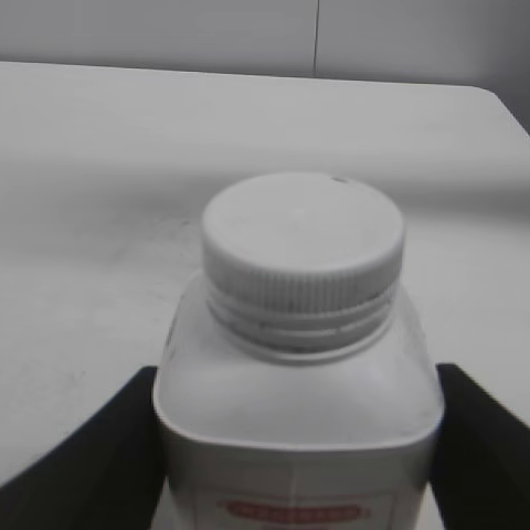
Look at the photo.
(1) I need to point straight at the cap at pixel x=303, y=237. How much left/right, how much up/down? Round it. Write numbers in words.
Solution: right by zero centimetres, then up by four centimetres
(2) Is the bottle at pixel x=297, y=420 at a distance of less than 6 centimetres from the tips of the gripper fingers?
Solution: yes
(3) Quick one: depth of the cap at pixel x=303, y=237? Round it. Write numbers in words.
Solution: nine centimetres
